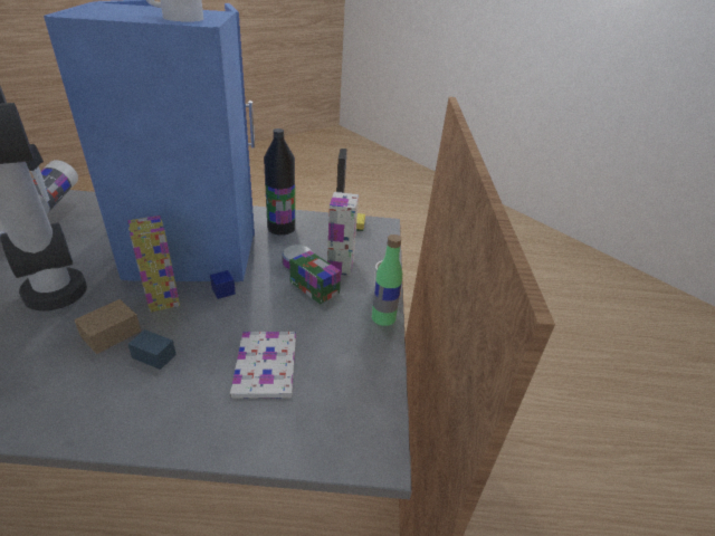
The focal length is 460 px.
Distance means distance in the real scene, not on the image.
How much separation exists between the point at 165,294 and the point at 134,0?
69.1 centimetres

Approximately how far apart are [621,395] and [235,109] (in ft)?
6.664

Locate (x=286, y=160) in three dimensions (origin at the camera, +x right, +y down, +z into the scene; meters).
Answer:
(-0.198, -0.300, 1.271)

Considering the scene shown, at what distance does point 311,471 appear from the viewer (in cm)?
78.7

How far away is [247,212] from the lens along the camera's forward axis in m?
1.258

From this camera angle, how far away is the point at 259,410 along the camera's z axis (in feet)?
2.892

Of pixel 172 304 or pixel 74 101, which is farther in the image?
pixel 172 304

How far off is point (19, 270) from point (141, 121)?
0.426m

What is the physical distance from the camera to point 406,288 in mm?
2604

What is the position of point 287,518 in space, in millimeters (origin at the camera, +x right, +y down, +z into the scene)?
(-234, 842, 1533)

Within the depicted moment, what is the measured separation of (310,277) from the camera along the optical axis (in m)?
1.133

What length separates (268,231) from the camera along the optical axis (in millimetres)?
1411

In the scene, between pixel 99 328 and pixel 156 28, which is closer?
pixel 156 28

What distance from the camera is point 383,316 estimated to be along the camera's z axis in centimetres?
108.4

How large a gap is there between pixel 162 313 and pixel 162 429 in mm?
329

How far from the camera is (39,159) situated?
1210mm

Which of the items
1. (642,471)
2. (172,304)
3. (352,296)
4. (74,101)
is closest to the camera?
(74,101)
